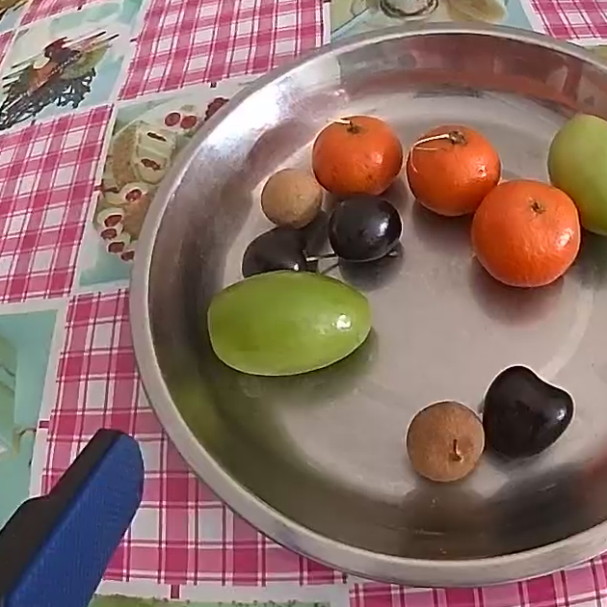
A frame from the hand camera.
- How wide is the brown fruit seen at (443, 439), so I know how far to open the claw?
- 2.4 centimeters.
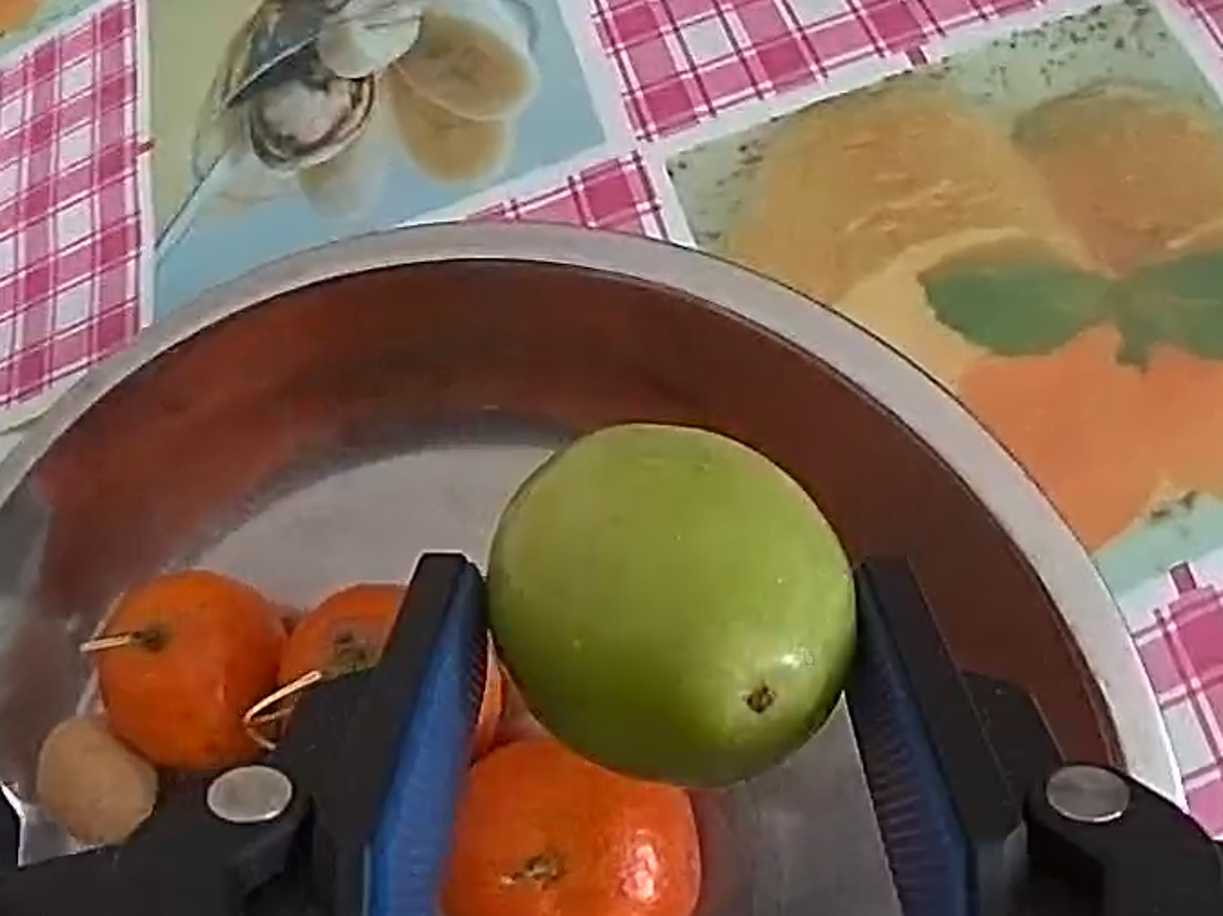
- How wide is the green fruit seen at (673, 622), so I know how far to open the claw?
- 3.5 centimeters.
